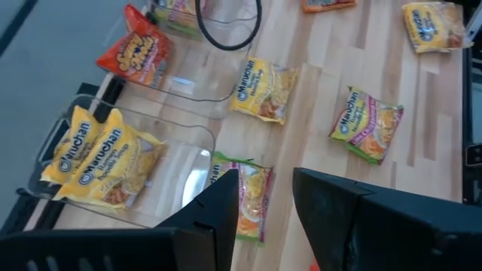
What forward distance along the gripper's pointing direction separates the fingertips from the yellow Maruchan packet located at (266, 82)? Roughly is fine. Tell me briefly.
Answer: Around 16 inches forward.
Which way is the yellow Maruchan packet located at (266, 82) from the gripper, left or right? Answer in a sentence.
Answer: Pretty sure it's right.
